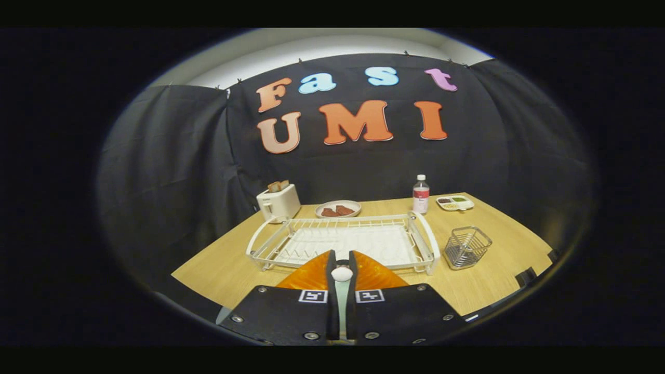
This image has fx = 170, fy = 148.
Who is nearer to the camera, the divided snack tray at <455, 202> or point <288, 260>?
point <288, 260>
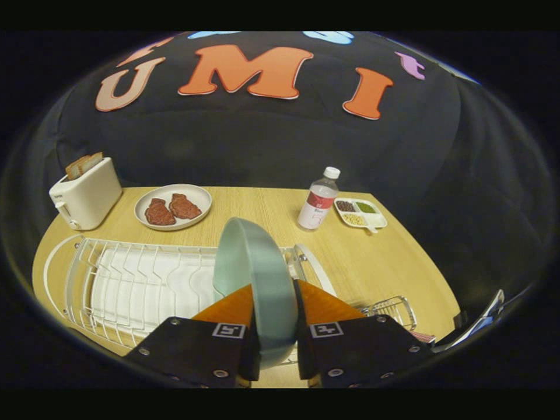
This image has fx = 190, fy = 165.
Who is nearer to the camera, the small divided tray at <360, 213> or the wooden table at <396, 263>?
wooden table
